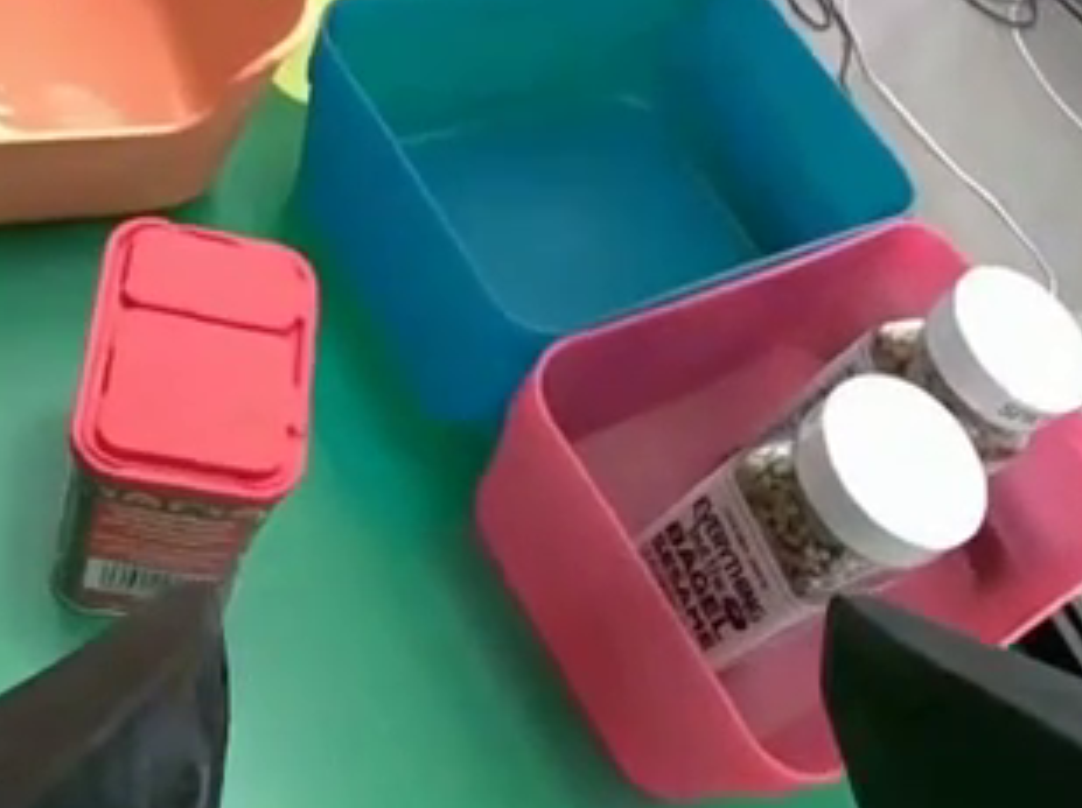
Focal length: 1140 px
Compared to the white cap near x=891, y=470, is the red-lidded tin near x=190, y=414 more to the left or to the right in this photo? Format: JSON
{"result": "left"}
The white cap near x=891, y=470 wider than 2.1 cm? Format: JSON
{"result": true}
